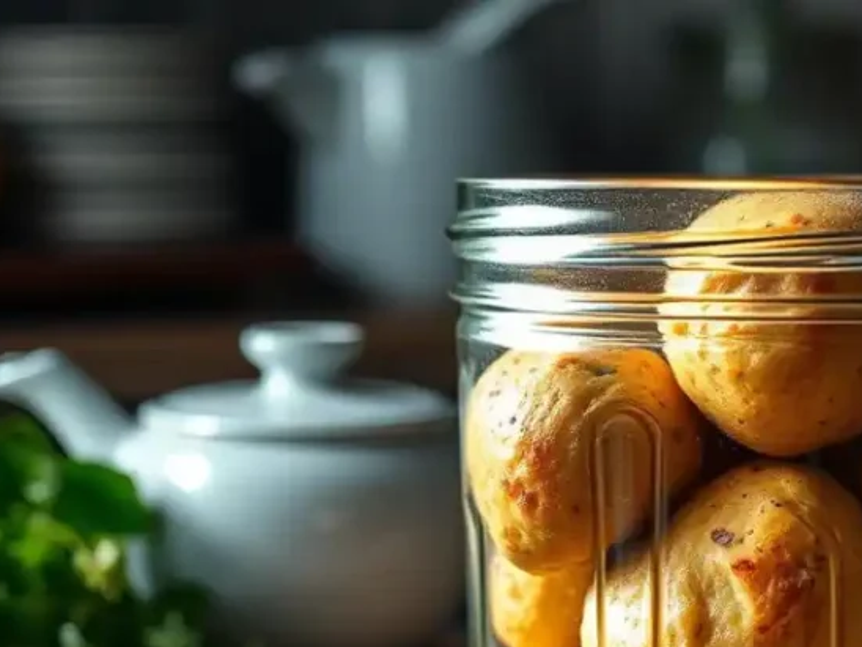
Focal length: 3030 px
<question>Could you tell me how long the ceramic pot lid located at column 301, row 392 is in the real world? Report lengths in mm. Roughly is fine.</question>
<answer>98 mm</answer>
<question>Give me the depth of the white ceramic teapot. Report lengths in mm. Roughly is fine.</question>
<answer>974 mm</answer>
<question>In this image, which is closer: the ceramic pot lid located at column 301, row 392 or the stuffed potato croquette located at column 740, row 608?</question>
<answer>the stuffed potato croquette</answer>
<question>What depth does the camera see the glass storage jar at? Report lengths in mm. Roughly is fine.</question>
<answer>714 mm</answer>
